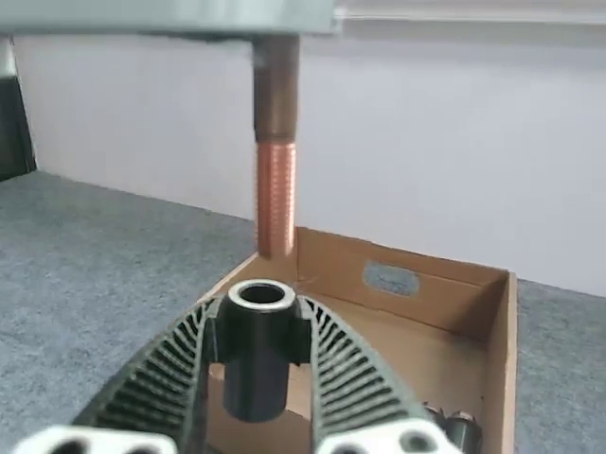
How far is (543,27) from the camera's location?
1.243 feet

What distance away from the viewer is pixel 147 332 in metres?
0.344

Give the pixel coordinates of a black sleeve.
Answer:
(256, 363)

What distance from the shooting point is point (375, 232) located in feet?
1.712

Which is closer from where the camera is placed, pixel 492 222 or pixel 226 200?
pixel 492 222

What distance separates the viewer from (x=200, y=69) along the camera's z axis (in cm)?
53.0

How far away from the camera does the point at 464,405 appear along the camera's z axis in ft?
0.943

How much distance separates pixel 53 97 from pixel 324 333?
27.97 inches

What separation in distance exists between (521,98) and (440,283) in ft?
0.651

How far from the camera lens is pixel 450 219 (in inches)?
18.81

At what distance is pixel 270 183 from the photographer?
0.095m

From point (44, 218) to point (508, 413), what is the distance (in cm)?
55.2

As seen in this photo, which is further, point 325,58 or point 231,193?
point 231,193

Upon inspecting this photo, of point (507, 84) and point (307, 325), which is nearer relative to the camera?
point (307, 325)

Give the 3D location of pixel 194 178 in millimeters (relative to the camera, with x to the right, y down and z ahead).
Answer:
(-159, -67, 590)

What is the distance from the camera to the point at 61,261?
44.1 cm

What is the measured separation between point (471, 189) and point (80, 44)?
555mm

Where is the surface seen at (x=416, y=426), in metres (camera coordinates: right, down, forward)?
(0.019, 0.036, 0.077)
